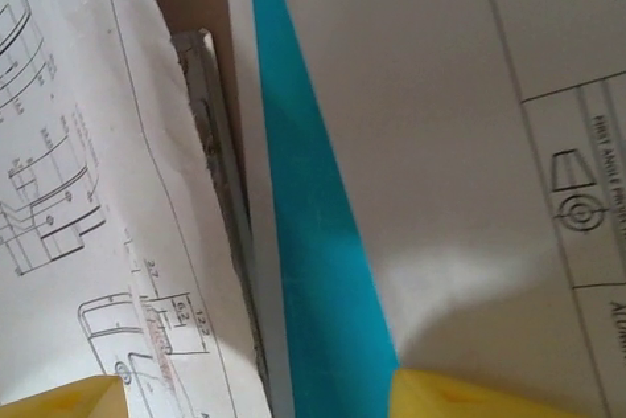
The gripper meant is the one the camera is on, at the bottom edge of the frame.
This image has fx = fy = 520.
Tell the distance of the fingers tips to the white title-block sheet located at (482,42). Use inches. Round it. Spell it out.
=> three inches
